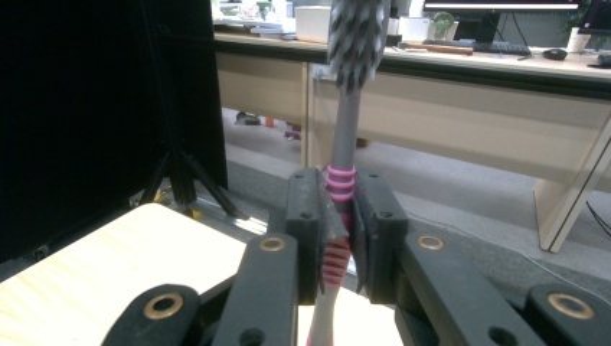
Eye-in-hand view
From the look of it, the spot at pixel (601, 176) is 1110 mm from the camera.
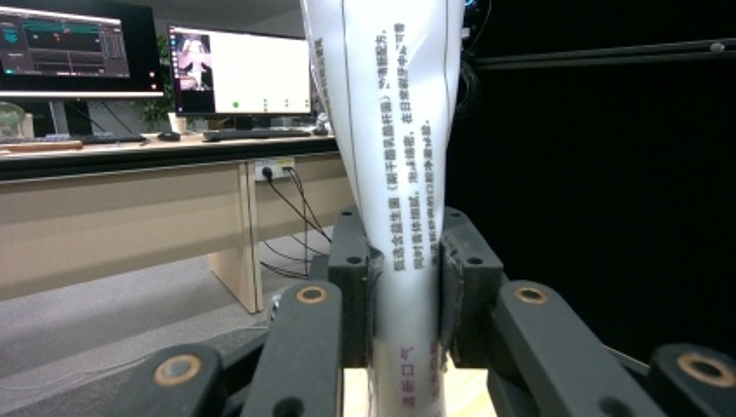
From the look of it, the spot at pixel (197, 301) is 1714 mm from the camera.
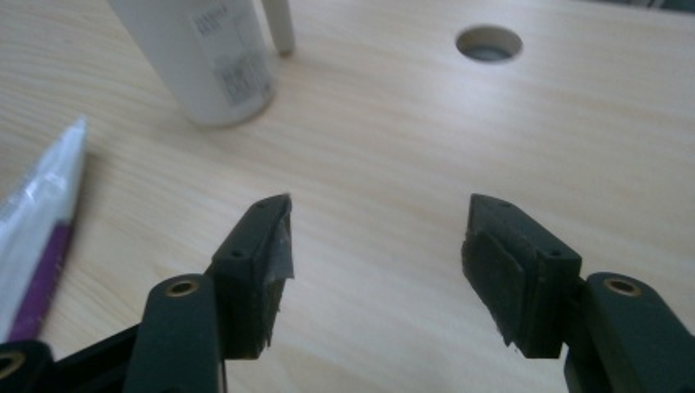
From the look of it, the spot at pixel (87, 158) is 245 mm from the camera.
